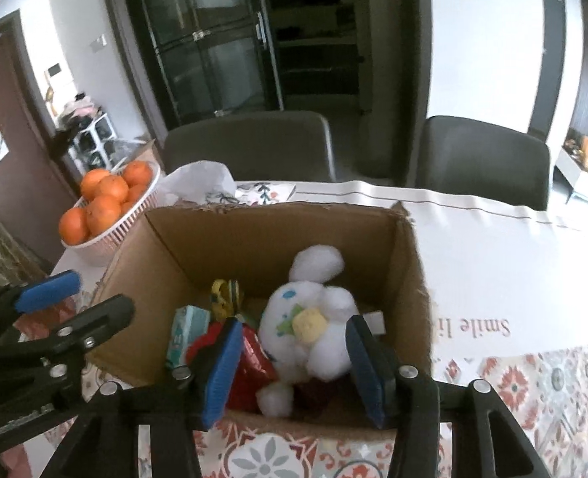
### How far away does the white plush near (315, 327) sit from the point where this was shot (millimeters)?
Approximately 165 millimeters

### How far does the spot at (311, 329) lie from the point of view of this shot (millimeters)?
Approximately 165 millimeters

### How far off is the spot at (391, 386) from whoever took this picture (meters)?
Approximately 0.067 meters

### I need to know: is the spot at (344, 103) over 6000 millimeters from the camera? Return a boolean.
False

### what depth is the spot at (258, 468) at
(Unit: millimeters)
Approximately 180 millimeters

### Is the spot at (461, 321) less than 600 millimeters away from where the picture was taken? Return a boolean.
True

